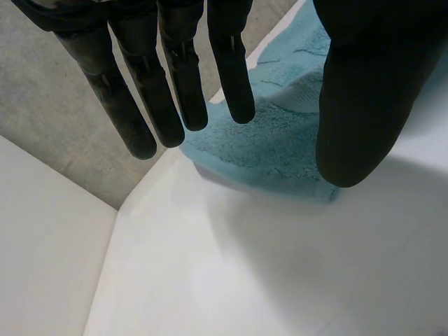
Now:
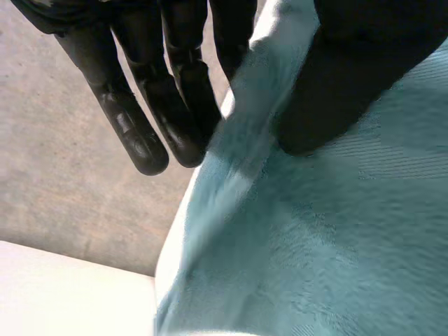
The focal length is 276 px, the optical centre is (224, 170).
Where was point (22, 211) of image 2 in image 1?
[23, 115]
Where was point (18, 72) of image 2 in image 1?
out of view
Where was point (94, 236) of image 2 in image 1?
[77, 158]
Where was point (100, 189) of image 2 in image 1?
[95, 119]
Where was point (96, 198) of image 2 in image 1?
[90, 126]
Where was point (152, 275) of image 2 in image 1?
[117, 209]
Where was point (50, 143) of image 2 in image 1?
[65, 64]
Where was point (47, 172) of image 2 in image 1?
[54, 89]
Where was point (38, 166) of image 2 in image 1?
[48, 81]
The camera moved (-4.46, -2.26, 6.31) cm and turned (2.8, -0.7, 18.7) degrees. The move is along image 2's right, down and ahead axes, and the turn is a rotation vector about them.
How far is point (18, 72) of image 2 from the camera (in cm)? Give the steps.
Same point in image 1: out of view, so can't triangulate
Depth: about 43.9 cm
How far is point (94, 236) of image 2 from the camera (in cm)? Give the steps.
Same point in image 1: (77, 158)
Lens distortion: small
With the camera's turn undone = (77, 158) rotated by (-2.8, 0.7, -18.7) degrees = (87, 218)
Parallax in y = 218 - 236 = -18 px
Pixels from centre = 218 - 170 = 48 px
Depth = (focal length * move down - pixels from centre * move ahead) / parallax = (276 * (-2.26) - 48 * 6.31) / (-18) = (-623.76 - 302.88) / (-18) = -926.64 / (-18) = 51.5 cm
